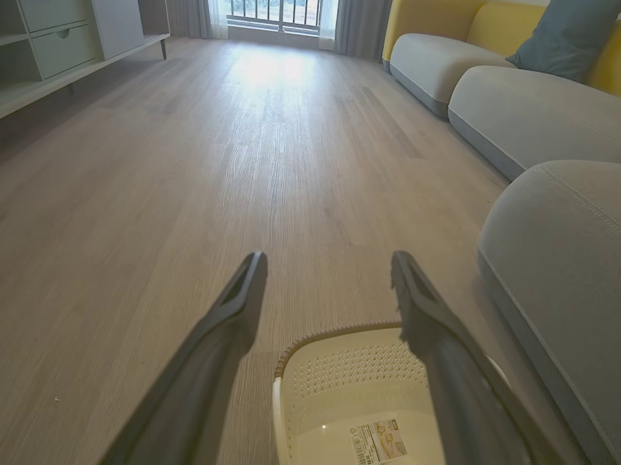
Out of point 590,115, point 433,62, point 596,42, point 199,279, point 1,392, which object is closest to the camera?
point 1,392

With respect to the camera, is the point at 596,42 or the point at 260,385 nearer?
the point at 260,385

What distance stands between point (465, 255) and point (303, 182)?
1.879 feet

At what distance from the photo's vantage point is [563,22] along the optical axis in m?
1.403

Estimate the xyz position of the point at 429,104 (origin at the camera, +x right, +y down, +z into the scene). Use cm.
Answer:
(72.3, -78.3, 186.6)

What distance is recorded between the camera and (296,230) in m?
0.896

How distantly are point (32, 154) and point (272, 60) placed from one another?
2.008 m

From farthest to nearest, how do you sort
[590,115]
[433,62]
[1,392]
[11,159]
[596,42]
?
1. [433,62]
2. [596,42]
3. [11,159]
4. [590,115]
5. [1,392]

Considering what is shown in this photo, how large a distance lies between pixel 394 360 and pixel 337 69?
8.626ft

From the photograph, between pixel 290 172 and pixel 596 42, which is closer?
pixel 290 172

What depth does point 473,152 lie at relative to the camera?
4.802ft

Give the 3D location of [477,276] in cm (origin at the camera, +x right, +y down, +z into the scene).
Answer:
(43.9, 11.6, 80.5)

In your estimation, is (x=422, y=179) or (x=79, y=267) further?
(x=422, y=179)

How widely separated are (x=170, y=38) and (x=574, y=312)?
355.3 centimetres

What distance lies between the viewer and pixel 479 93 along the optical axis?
54.66 inches

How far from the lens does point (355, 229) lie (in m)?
0.922

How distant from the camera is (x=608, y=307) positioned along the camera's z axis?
15.78 inches

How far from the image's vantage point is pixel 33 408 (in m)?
0.514

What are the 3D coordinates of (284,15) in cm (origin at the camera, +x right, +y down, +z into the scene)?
(-27.0, -226.0, 324.3)

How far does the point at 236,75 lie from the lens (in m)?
2.149

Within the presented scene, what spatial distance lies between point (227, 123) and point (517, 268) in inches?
51.86

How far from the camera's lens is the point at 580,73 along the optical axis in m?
1.355

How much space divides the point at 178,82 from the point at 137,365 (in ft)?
5.893
